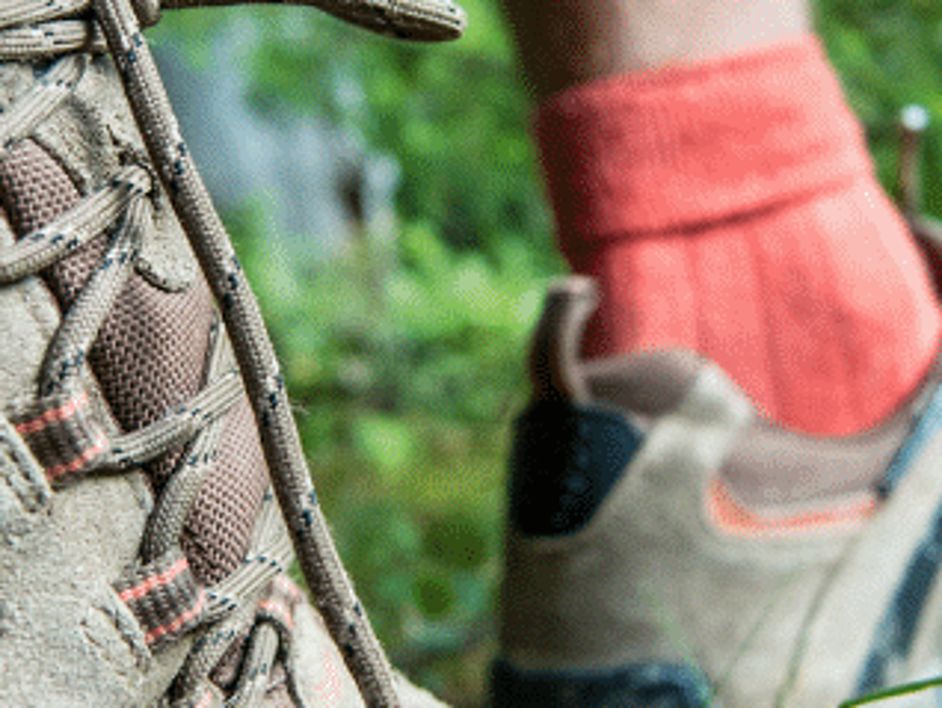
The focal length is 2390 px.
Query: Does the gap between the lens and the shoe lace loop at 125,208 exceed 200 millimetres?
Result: yes
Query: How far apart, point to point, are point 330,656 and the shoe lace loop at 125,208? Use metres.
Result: 0.085 metres
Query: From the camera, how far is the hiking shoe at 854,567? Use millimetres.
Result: 515 millimetres
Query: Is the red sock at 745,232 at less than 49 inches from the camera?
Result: yes
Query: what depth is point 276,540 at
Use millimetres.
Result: 382 millimetres
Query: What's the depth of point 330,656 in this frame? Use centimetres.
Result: 39.1 centimetres
